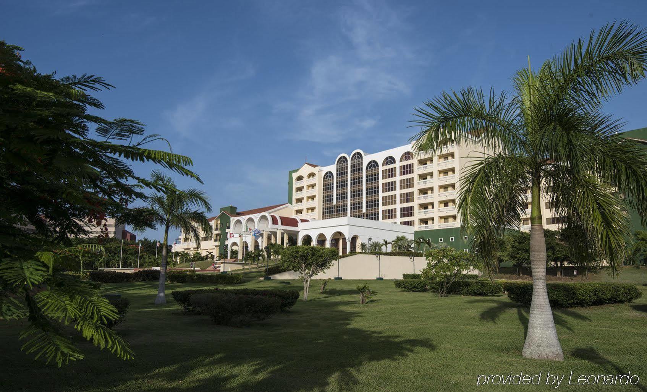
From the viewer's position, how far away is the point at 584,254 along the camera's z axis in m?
10.0

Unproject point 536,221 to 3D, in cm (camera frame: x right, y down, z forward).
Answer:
(443, 53, 941)

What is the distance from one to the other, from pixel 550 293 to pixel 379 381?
11213mm

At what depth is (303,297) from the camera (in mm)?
25156

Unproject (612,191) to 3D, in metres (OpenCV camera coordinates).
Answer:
(5.74, -0.09, 8.98)

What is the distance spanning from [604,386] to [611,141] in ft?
14.3

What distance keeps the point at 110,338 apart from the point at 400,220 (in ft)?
205

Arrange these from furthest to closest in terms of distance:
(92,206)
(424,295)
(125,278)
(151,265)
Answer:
(151,265)
(125,278)
(424,295)
(92,206)

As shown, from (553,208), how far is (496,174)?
7.93ft

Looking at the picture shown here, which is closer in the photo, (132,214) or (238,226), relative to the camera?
(132,214)

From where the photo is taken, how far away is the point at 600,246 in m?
8.34

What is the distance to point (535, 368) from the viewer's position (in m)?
8.12

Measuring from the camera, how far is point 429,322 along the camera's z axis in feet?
47.0

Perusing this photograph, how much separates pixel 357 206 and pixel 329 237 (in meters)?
14.1

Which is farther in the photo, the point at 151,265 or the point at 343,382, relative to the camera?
the point at 151,265

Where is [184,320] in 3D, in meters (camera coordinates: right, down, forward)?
(-4.62, 4.15, 15.03)

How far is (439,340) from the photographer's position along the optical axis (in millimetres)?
11164

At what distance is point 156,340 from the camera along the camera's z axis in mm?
10914

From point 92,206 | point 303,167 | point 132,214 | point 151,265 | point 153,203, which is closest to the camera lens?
point 92,206

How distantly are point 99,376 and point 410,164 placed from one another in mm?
57695

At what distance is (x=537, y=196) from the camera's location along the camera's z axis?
31.3 feet

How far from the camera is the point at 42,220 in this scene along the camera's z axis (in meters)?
2.38
